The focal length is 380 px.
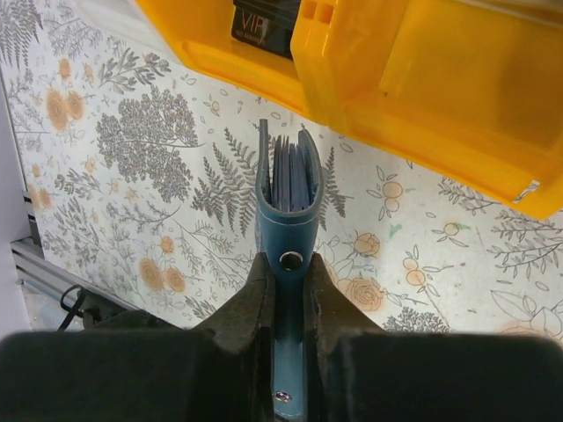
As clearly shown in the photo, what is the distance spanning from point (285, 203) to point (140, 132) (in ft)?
0.971

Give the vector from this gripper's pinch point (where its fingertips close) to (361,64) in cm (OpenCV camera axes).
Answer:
(3.6, -9.4, 4.1)

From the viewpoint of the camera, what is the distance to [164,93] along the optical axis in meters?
0.336

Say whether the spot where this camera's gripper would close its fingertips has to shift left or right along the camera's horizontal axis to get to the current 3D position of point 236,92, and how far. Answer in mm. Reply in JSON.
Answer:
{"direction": "left", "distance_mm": 38}

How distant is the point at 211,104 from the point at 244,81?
0.254 ft

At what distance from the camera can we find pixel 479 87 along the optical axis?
0.197 meters

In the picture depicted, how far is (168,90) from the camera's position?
0.333 meters

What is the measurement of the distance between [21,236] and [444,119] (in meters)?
0.692

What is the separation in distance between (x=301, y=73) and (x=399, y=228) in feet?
0.399

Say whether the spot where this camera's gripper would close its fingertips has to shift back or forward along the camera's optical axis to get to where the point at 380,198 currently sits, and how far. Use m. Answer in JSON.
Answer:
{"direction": "forward", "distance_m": 0.099}

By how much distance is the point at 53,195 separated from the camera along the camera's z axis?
51.0cm

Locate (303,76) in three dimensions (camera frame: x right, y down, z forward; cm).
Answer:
(1.0, -6.4, 18.1)

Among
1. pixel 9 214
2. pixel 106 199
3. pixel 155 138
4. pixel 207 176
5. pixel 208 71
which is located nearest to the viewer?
pixel 208 71

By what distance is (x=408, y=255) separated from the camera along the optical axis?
0.248m

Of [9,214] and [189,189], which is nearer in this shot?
[189,189]

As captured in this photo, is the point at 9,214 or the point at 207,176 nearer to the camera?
the point at 207,176

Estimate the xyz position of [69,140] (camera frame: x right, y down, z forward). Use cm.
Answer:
(-24.7, -8.2, 44.9)

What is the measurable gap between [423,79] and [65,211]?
469 mm

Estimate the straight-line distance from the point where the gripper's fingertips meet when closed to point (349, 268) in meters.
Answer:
0.138

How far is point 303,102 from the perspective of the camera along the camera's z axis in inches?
8.38

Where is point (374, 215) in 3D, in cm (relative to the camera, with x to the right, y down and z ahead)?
(6.3, 0.3, 25.4)

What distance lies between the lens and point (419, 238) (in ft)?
0.790

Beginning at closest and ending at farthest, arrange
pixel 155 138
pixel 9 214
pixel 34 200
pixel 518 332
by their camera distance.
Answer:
pixel 518 332 → pixel 155 138 → pixel 34 200 → pixel 9 214

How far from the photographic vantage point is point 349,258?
10.81 inches

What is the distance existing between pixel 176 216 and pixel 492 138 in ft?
0.916

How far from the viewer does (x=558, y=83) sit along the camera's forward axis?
0.177 metres
